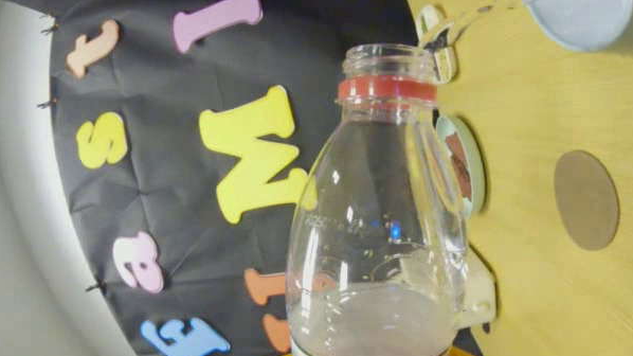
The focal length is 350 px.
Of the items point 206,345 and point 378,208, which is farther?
point 206,345

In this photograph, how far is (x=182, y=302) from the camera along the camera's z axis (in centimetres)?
99.1

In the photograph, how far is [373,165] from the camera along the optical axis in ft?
0.29

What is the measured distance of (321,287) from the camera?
9.0 centimetres

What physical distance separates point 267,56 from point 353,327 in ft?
2.75

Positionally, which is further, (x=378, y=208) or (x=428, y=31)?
(x=428, y=31)

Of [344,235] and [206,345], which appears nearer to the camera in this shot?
[344,235]

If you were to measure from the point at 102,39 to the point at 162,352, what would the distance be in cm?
128.5

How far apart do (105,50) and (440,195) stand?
1198mm

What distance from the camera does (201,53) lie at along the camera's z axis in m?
0.84

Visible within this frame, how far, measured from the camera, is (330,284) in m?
0.09

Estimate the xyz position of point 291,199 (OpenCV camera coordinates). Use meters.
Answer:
(-0.062, 0.060, 0.849)

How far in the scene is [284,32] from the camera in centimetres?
79.6

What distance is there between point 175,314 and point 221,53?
922 mm

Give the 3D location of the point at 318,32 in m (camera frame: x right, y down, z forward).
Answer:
(-0.007, -0.408, 0.780)

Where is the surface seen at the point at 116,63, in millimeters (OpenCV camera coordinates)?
(-632, -426, 901)

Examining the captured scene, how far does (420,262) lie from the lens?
8.6 centimetres

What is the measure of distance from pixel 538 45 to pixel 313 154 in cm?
60.2

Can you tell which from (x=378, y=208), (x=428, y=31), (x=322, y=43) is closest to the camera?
(x=378, y=208)

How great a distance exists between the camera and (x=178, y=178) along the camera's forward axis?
0.92 meters

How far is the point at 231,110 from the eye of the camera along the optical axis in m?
0.85

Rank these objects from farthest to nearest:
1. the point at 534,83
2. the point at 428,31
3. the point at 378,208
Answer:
the point at 428,31 → the point at 534,83 → the point at 378,208

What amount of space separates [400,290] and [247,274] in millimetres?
897
